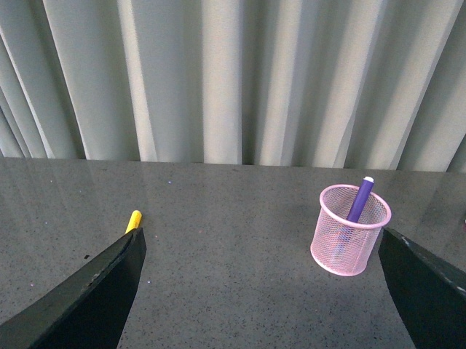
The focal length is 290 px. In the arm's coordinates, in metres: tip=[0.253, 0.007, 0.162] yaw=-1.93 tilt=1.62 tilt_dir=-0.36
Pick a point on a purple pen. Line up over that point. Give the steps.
Purple pen: at (362, 194)
Where the gripper would land: below the image
Gap right in the image ~ 0.176 m
Gap up in the image ~ 0.264 m
Image right, in the arm's axes = (cos(yaw), sin(yaw)) = (cos(-1.93), sin(-1.93)) = (-0.352, -0.936)
Image up, in the arm's axes = (-sin(yaw), cos(yaw)) = (0.936, -0.352)
Move = gap right * image right + gap up * image up = 0.176 * (-0.352, -0.936) + 0.264 * (0.936, -0.352) = (0.185, -0.258) m
Goal = tip + move = (0.253, 0.007) + (0.185, -0.258) = (0.438, -0.251) m
Length of the move = sqrt(0.185**2 + (-0.258)**2) = 0.317 m
Lined up to begin with (within 0.02 m)? 0.317 >= 0.02, so no
